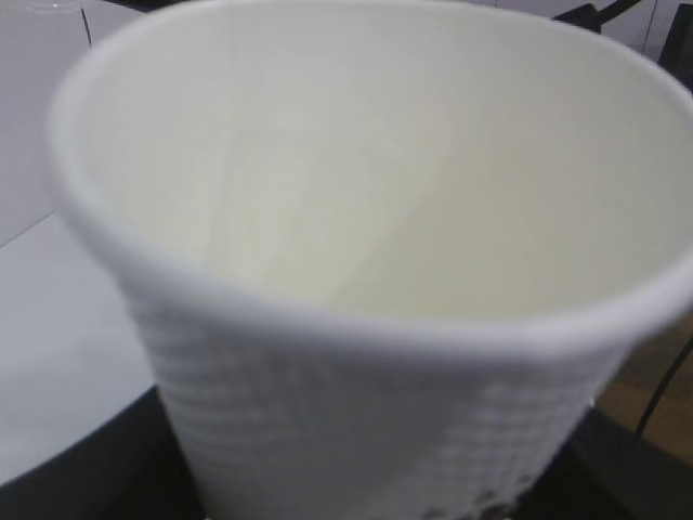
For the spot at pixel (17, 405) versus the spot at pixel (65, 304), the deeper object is the spot at pixel (65, 304).
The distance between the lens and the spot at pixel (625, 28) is 1.27 metres.
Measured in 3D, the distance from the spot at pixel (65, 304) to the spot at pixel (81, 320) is 0.03 metres.
